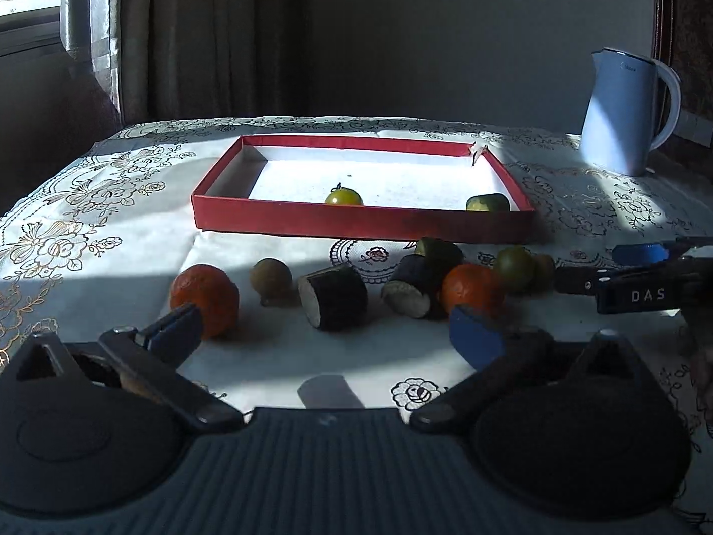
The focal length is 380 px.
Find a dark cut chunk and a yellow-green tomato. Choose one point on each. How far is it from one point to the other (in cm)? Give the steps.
Dark cut chunk: pixel (335, 296), depth ≈ 22.1 cm
Yellow-green tomato: pixel (342, 197), depth ≈ 32.9 cm
Offset across the image ≈ 6.5 cm
Depth offset = 32.9 - 22.1 = 10.8 cm
Distance = √(offset across the image² + depth offset²) = √(6.5² + 10.8²) = 12.6 cm
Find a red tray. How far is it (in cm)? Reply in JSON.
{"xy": [362, 221], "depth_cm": 31.3}
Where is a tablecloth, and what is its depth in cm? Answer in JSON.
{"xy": [86, 219], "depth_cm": 33.8}
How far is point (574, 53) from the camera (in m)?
1.10
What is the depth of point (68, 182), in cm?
43.0
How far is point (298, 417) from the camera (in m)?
0.06
